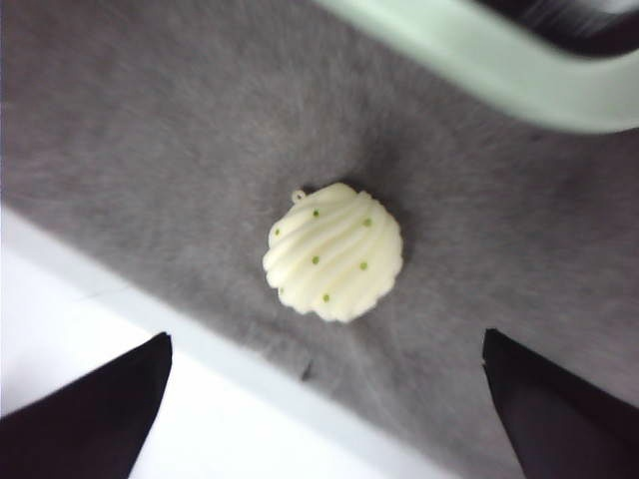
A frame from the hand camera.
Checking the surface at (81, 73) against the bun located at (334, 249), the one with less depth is the bun located at (334, 249).
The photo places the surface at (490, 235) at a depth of 19 centimeters.
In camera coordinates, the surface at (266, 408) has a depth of 21 centimeters.
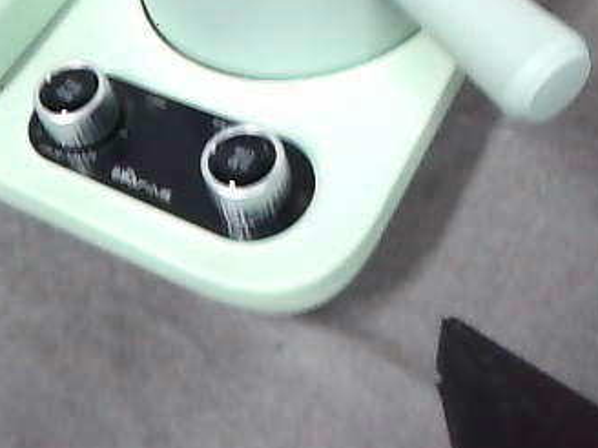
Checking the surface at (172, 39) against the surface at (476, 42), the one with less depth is the surface at (476, 42).
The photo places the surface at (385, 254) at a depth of 37 centimeters.
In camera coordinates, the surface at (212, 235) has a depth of 31 centimeters.
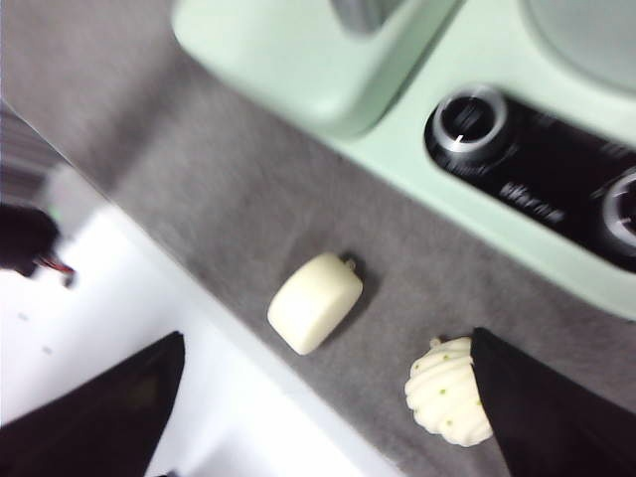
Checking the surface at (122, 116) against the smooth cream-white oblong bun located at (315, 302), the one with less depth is the smooth cream-white oblong bun located at (315, 302).
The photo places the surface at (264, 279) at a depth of 34 centimeters.
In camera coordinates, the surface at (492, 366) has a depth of 11 centimeters.
